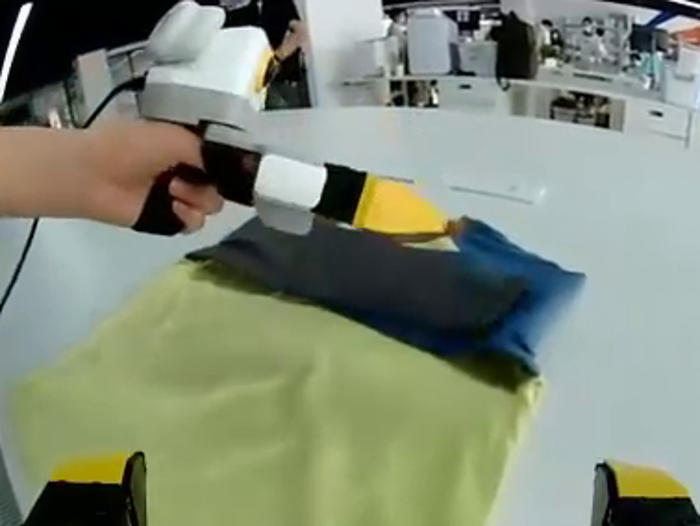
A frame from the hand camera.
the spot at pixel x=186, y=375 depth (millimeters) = 253
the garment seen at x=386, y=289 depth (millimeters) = 309
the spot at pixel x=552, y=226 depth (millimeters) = 384
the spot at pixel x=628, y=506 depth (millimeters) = 61
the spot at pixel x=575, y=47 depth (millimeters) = 4481
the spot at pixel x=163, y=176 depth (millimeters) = 222
